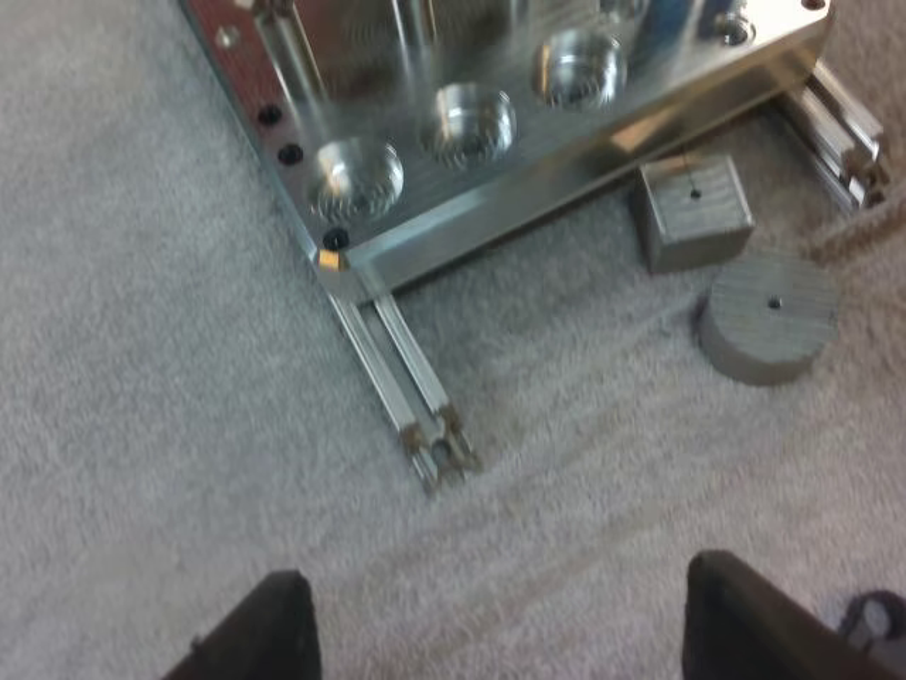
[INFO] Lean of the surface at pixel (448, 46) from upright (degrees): 89
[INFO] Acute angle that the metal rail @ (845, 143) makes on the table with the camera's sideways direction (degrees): 61
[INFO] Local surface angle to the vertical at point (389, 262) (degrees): 5
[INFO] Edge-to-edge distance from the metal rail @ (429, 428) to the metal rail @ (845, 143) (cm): 19.7
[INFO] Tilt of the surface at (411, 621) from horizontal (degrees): 0
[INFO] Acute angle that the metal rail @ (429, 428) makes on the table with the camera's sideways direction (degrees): 63
